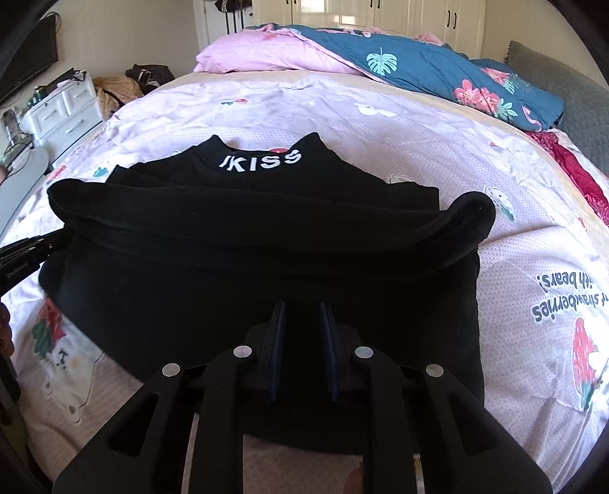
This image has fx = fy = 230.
**Question:** Check whether the spot at pixel (x=490, y=206) lies at a greater depth than the spot at pixel (x=496, y=257). True or false?
**Answer:** False.

**Question:** Check whether the spot at pixel (x=149, y=346) lies at a greater depth than the spot at pixel (x=211, y=127). True or false?
**Answer:** False.

**Question:** The spot at pixel (x=284, y=266) — depth?
**Answer:** About 147mm.

